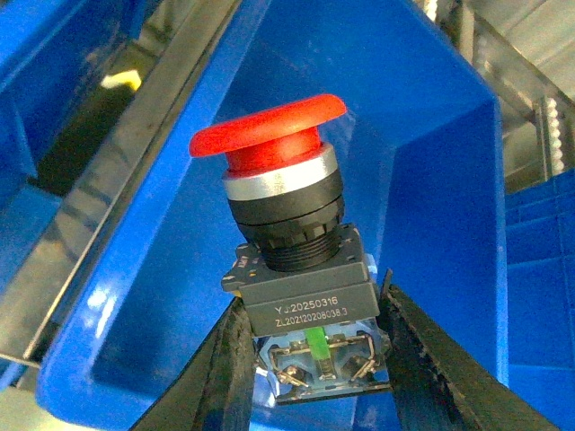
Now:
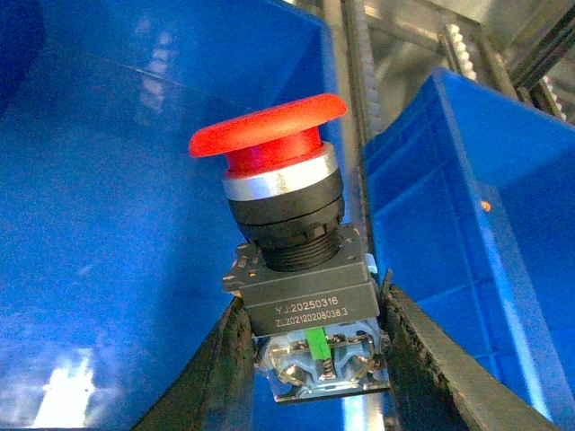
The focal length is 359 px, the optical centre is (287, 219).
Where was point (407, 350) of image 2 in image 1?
on the gripper
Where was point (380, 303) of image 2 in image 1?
on the gripper
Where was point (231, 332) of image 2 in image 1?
on the gripper
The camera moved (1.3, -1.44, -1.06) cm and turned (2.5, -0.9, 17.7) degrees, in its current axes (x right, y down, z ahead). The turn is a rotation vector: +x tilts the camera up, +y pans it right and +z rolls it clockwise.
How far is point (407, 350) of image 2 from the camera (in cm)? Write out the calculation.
Same point in image 1: it moves with the camera, so can't triangulate
Depth: about 7.6 cm
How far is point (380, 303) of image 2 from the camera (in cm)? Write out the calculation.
Same point in image 1: it moves with the camera, so can't triangulate
Depth: about 9.0 cm
